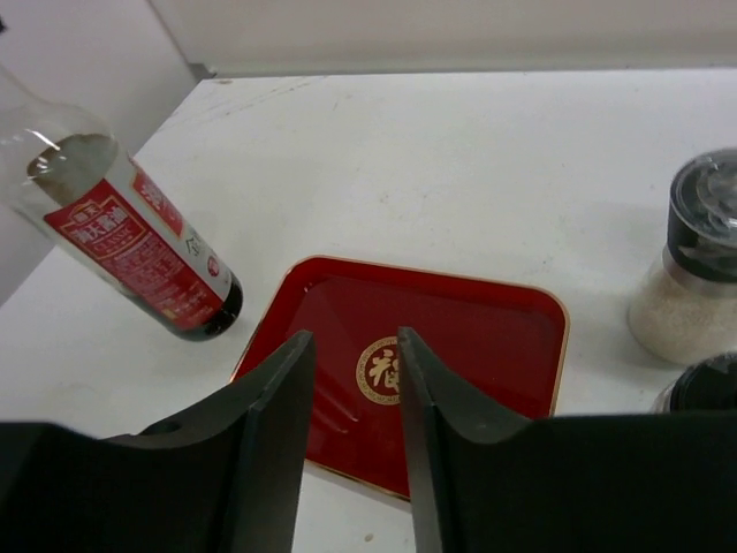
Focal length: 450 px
Distance of point (554, 259) relative to point (498, 39)?
A) 0.314 meters B) 0.206 meters
A)
Distance of point (498, 39) from camera < 0.4 meters?
A) Yes B) No
B)
Point (554, 259) — depth?
A) 0.363 meters B) 0.796 meters
A)
